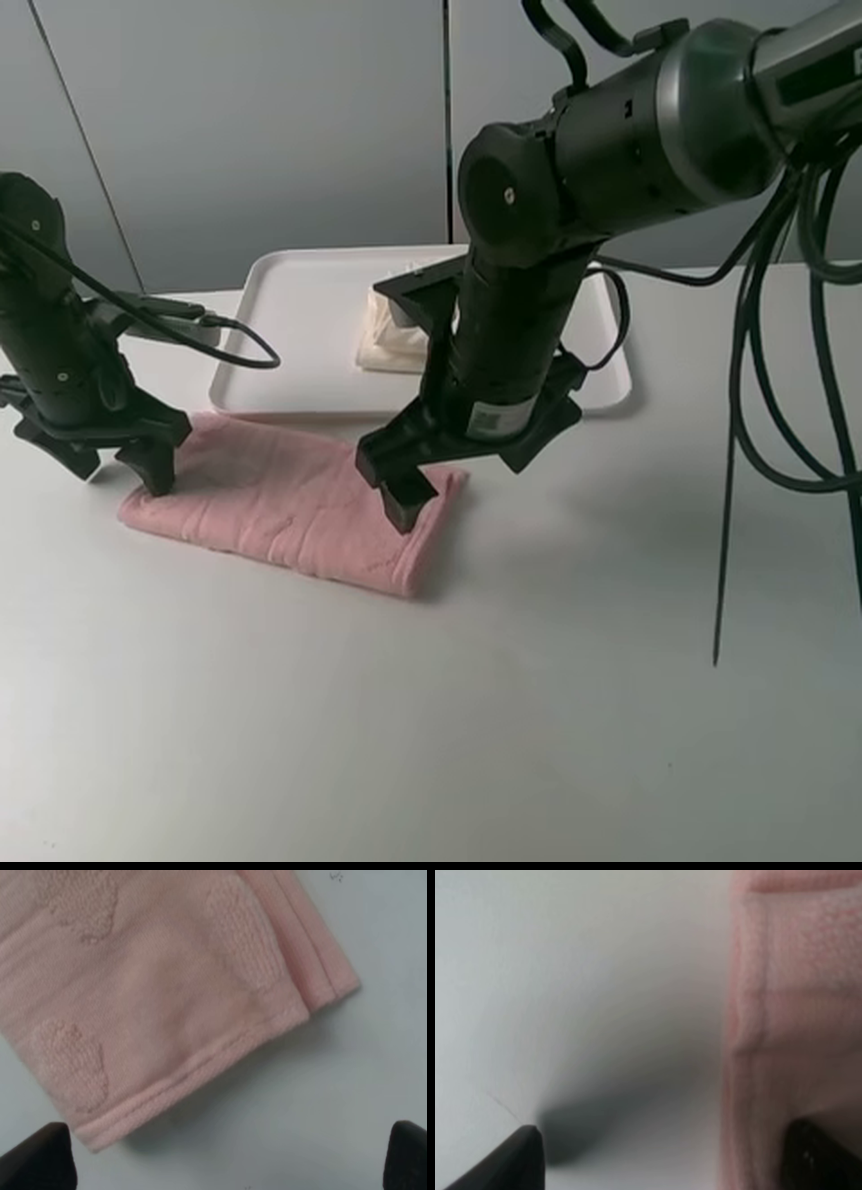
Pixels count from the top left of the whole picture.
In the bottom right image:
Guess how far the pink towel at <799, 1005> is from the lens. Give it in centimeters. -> 11.8 centimeters.
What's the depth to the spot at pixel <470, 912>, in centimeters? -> 11.2 centimeters.
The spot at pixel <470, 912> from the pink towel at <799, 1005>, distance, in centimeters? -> 9.1 centimeters.
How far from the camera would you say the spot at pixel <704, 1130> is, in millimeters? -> 131 millimeters.
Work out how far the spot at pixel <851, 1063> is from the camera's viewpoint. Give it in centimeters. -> 12.4 centimeters.
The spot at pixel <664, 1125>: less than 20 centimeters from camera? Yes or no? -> Yes.
